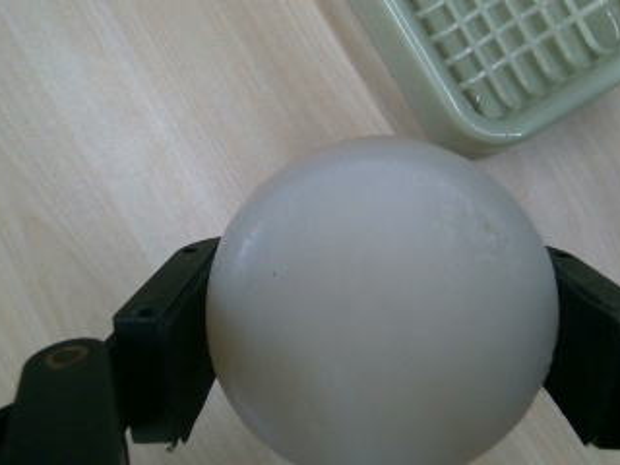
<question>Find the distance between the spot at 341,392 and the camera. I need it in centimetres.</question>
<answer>7.4</answer>
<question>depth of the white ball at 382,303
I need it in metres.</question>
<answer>0.071</answer>
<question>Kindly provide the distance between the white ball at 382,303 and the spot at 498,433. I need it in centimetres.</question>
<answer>3.3</answer>
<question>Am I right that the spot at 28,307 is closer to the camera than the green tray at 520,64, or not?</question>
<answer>No.</answer>
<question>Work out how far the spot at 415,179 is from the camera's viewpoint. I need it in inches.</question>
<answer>2.8</answer>
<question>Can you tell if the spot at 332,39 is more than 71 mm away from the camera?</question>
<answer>Yes.</answer>
